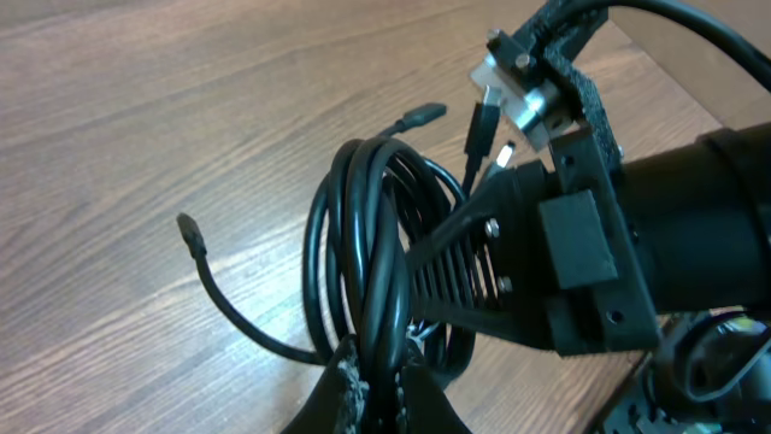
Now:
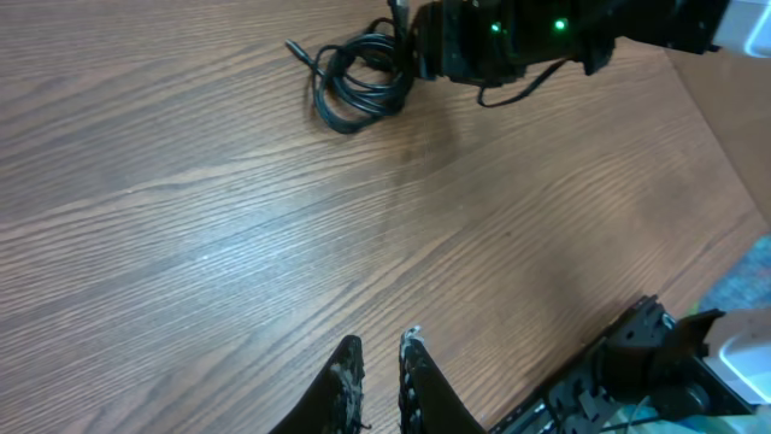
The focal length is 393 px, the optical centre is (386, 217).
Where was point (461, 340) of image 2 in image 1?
[500, 383]
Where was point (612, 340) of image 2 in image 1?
[658, 353]
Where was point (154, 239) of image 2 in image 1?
[184, 337]
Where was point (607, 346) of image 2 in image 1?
[655, 361]
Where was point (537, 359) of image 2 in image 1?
[584, 389]
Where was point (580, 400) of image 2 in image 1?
[639, 428]
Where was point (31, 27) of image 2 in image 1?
[57, 164]
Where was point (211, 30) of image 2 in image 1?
[210, 131]
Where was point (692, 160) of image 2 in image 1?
hidden
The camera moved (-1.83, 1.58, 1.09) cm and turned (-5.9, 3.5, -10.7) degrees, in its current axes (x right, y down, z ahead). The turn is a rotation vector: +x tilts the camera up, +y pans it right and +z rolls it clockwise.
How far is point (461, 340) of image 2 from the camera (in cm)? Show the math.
In image 1: (500, 383)
Lens distortion: small
Corrected for the turn = (500, 383) rotated by (5.9, -3.5, 10.7) degrees = (443, 350)
Disparity in x = 443 - 461 = -18 px
Pixels from centre = 443 - 386 = 57 px
Depth = (focal length * move right - pixels from centre * move ahead) / disparity = (393 * (-1.83) - 57 * 1.09) / (-18) = (-719.19 - 62.13) / (-18) = -781.32 / (-18) = 43.4 cm
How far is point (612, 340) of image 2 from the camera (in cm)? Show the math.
In image 1: (658, 353)
Lens distortion: small
Corrected for the turn = (658, 353) rotated by (5.9, -3.5, 10.7) degrees = (592, 347)
Disparity in x = 592 - 612 = -20 px
Pixels from centre = 592 - 386 = 206 px
Depth = (focal length * move right - pixels from centre * move ahead) / disparity = (393 * (-1.83) - 206 * 1.09) / (-20) = (-719.19 - 224.54) / (-20) = -943.73 / (-20) = 47.2 cm
